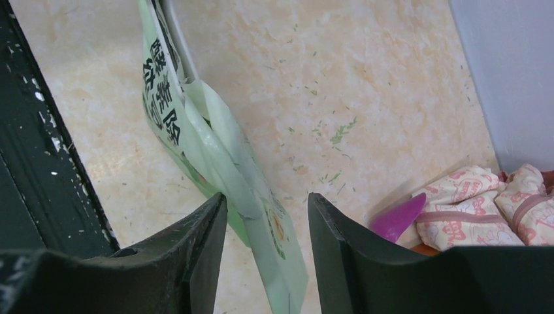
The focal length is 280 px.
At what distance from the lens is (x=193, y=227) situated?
95 mm

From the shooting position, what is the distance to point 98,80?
1.191 ft

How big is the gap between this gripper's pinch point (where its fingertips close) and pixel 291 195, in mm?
298

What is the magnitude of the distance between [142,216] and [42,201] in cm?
11.4

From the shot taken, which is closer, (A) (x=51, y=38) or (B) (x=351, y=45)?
(A) (x=51, y=38)

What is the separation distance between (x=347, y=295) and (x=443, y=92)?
1.939 ft

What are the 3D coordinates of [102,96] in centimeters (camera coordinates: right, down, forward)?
(-22.7, -8.1, 36.4)

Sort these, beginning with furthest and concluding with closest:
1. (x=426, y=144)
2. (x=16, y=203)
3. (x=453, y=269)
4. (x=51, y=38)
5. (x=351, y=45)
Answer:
(x=426, y=144)
(x=351, y=45)
(x=51, y=38)
(x=16, y=203)
(x=453, y=269)

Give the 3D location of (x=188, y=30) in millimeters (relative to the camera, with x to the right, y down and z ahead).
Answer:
(-127, -183, 401)

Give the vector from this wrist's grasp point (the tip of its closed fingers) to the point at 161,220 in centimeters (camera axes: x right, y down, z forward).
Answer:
(-15.3, 6.3, 23.3)

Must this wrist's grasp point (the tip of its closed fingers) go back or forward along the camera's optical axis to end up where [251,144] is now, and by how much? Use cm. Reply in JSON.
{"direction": "forward", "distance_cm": 27.6}

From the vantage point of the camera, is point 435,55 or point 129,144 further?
point 435,55

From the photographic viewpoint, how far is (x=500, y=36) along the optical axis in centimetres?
52.7

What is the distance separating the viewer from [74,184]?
350 mm

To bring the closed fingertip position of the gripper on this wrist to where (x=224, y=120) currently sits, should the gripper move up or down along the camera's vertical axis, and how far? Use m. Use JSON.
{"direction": "up", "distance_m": 0.041}

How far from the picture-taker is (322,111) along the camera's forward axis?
0.47 metres

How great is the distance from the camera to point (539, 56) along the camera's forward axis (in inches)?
19.14

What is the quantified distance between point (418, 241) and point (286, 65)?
0.40 meters

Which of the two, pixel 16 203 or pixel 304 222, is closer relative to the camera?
pixel 16 203

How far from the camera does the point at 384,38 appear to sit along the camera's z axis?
510 millimetres

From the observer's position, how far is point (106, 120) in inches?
14.36

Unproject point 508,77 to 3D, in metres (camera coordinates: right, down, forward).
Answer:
(0.447, -0.157, 0.539)

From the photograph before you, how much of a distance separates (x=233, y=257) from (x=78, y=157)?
246 mm

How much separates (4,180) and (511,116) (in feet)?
2.72

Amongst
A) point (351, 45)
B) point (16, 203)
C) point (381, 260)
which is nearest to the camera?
point (381, 260)

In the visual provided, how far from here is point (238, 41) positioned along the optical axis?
424 mm

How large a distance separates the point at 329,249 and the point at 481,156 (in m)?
0.63
